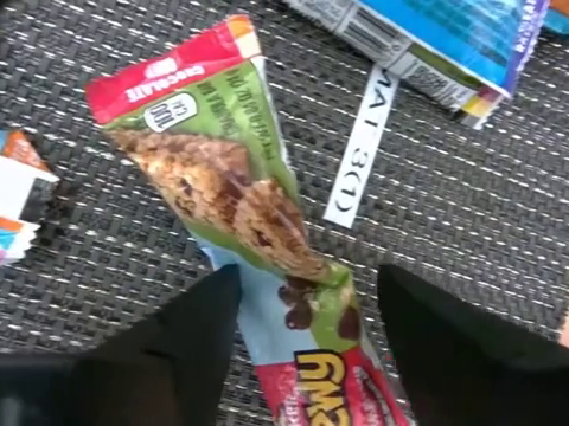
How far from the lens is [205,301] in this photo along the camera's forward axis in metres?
0.080

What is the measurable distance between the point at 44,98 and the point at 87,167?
0.021 meters

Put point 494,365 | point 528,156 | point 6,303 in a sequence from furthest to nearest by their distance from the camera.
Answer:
point 528,156, point 6,303, point 494,365

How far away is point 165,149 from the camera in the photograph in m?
0.098

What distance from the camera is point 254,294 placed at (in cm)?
9.7

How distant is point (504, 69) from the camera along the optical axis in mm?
106

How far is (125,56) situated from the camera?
10.1 centimetres

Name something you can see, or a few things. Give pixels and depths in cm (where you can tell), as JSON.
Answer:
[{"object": "mat", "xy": [462, 213], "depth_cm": 11.7}, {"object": "red-green granola bar", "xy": [237, 213]}]

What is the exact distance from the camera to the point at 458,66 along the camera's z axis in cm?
10.4

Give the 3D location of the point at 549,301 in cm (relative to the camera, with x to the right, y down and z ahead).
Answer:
(8.4, 2.8, 12.3)

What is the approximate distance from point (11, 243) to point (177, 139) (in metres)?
0.045

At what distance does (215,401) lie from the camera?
8.1 centimetres

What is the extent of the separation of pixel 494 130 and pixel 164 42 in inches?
4.00

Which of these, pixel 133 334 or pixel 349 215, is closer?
pixel 133 334

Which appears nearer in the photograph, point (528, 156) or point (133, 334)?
point (133, 334)

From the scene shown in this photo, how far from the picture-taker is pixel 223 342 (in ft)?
0.283

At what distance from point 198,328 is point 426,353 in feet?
0.151

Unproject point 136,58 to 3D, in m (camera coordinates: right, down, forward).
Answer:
(-0.039, -0.041, 0.101)
